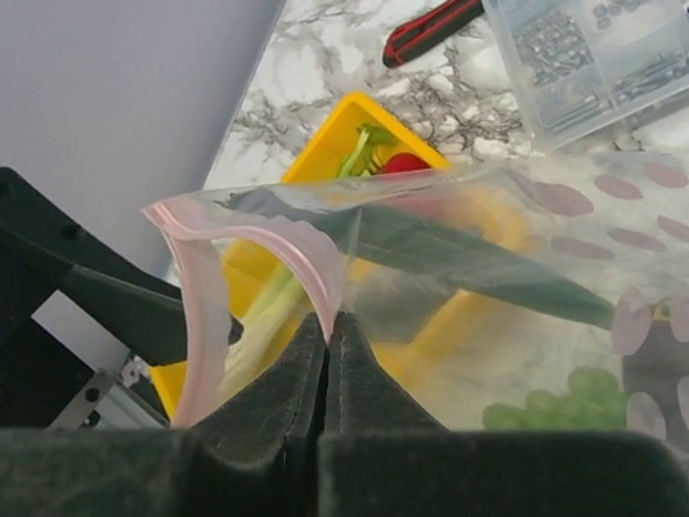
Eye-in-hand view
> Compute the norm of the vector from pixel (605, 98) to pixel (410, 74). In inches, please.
8.7
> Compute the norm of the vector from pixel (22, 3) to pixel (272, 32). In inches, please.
11.8
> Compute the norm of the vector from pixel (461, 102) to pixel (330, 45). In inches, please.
8.6
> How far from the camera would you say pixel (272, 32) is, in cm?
80.5
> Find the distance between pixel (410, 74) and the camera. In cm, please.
62.6
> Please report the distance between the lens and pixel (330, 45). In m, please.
0.717
